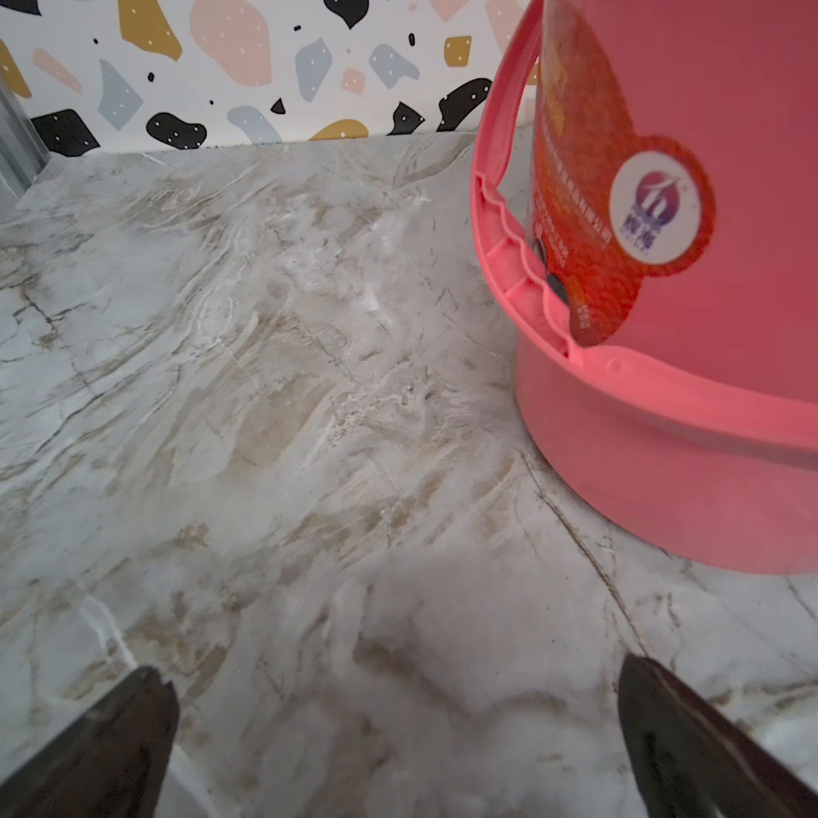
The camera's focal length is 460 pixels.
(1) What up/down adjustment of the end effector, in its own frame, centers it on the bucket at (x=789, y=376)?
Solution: 5.7 centimeters up
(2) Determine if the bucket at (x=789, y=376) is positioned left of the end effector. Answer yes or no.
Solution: no
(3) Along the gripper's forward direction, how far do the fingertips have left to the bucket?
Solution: 1.9 centimeters
